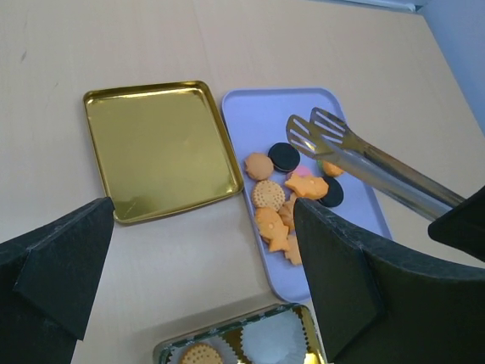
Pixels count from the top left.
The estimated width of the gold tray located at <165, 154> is 176 millimeters.
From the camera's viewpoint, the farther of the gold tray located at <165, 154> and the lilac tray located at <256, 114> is the lilac tray.
